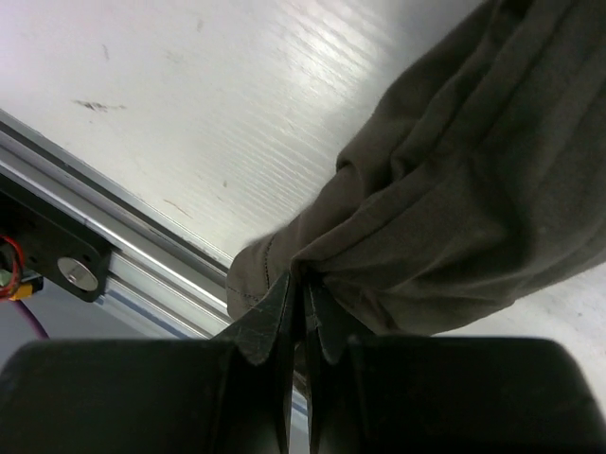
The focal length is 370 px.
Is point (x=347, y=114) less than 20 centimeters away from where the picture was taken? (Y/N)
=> Y
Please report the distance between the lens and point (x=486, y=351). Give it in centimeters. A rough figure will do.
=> 3 centimeters
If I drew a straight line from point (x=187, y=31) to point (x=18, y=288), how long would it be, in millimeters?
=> 247 millimeters
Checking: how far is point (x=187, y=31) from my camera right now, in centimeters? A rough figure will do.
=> 14 centimeters
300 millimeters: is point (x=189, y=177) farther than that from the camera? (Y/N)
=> N
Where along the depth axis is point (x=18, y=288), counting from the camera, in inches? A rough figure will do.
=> 11 inches
